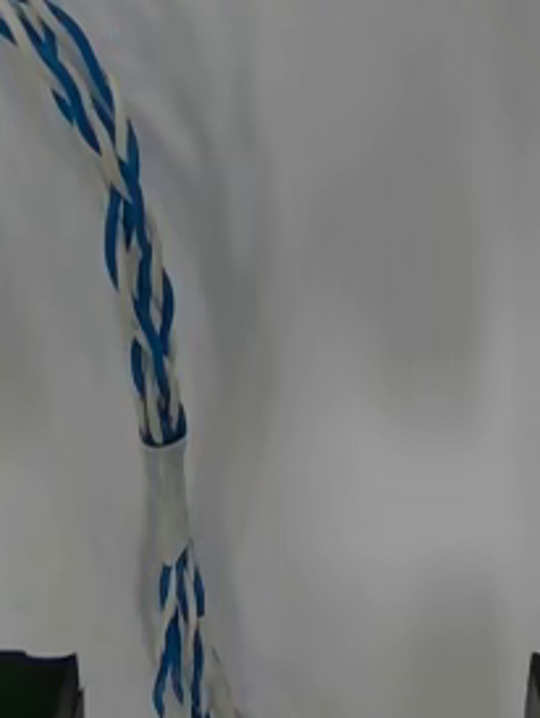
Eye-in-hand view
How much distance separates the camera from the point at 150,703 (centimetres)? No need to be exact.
15 centimetres from the camera.
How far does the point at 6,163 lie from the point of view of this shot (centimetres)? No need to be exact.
The point at 6,163 sits about 11 centimetres away.
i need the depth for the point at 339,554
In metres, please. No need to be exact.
Roughly 0.14 metres.
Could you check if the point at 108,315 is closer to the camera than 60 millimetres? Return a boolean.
false
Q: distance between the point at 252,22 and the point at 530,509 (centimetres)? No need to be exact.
Somewhere around 7 centimetres.
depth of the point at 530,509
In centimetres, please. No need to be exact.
The camera is 14 centimetres from the point at 530,509.
